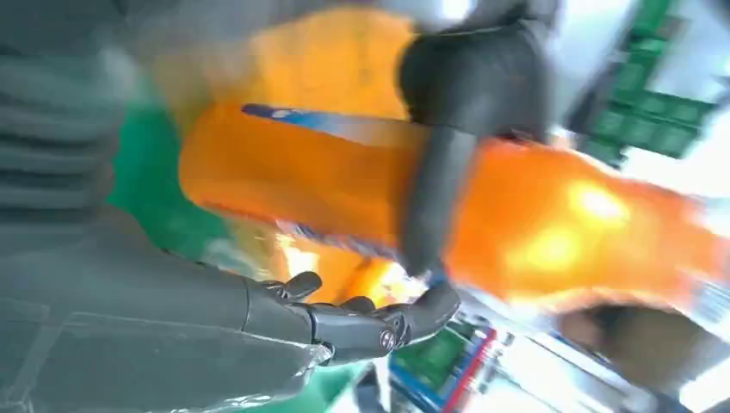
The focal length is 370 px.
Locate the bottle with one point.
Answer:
(327, 185)

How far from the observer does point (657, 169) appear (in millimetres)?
3041

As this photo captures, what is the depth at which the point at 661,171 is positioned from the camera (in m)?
3.027
